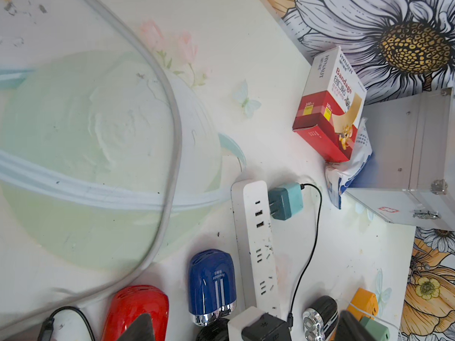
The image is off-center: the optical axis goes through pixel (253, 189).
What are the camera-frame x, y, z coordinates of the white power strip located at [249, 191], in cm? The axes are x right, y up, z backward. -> (0.2, -0.7, -30.5)
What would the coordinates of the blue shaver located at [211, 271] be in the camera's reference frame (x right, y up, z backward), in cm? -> (-3.8, -8.5, -26.7)
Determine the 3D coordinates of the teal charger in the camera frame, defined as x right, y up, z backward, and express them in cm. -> (5.0, -1.4, -34.4)
